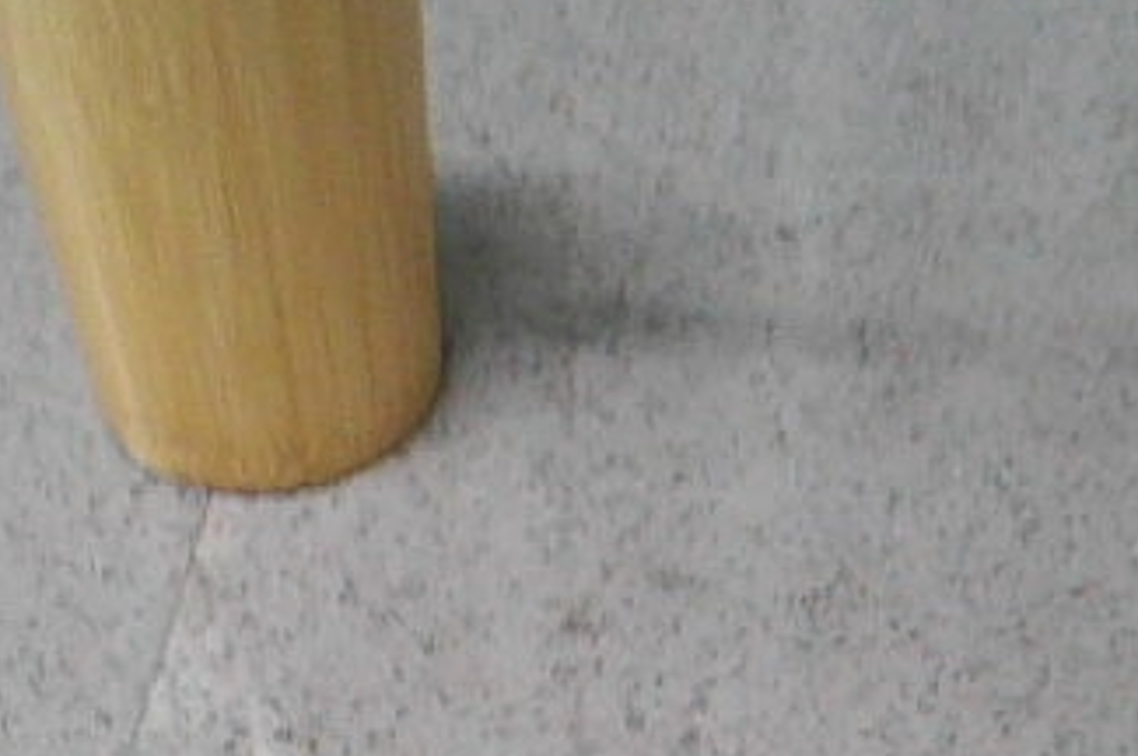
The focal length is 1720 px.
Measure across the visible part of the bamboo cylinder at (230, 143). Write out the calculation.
Physical size: about 7.6 cm
Opposite edges: (24, 158), (426, 130)
Size in the image = sqrt((426 - 24)^2 + (158 - 130)^2) = 403 px
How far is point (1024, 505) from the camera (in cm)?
37.6
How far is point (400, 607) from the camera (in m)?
0.360
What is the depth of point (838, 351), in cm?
40.5
